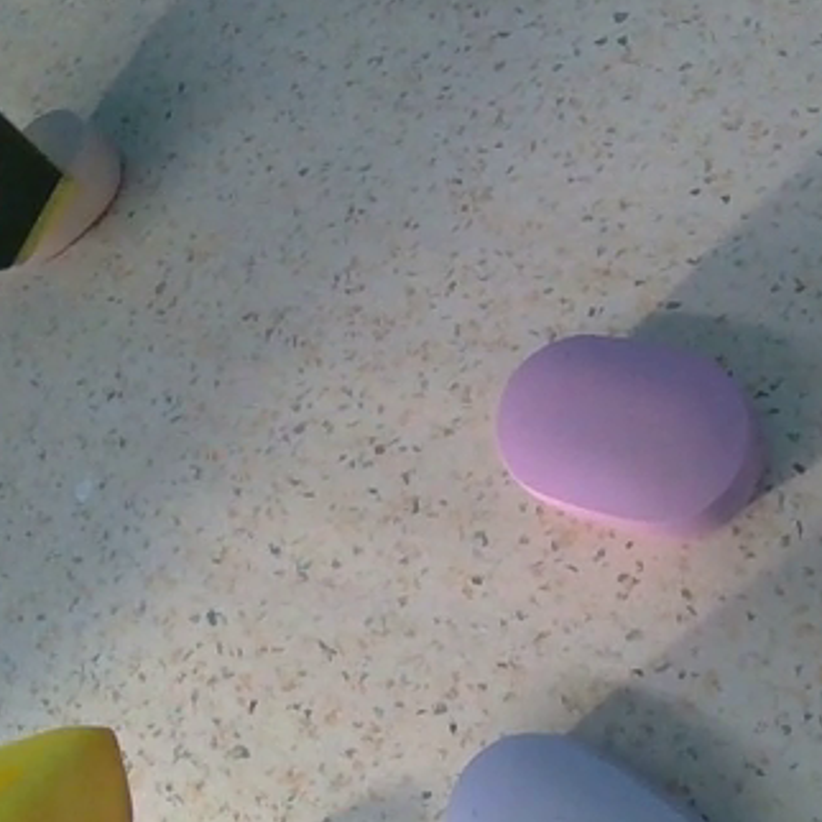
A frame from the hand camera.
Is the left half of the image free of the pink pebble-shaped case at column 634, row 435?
yes
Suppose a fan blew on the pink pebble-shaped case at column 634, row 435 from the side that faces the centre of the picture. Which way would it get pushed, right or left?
right
